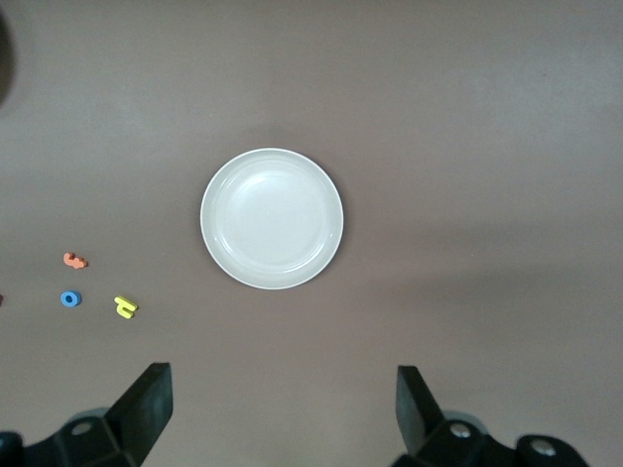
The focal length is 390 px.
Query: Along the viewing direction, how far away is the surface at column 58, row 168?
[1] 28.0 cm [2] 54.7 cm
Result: [2] 54.7 cm
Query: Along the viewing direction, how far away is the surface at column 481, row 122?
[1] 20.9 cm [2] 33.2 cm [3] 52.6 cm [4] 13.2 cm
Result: [3] 52.6 cm
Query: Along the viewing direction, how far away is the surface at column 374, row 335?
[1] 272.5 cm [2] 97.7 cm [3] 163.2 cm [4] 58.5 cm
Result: [4] 58.5 cm
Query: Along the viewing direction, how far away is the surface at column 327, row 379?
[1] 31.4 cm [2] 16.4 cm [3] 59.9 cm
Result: [3] 59.9 cm
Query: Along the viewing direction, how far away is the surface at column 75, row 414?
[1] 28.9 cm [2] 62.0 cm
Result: [2] 62.0 cm
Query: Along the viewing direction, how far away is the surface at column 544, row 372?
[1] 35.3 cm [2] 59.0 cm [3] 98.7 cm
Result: [2] 59.0 cm
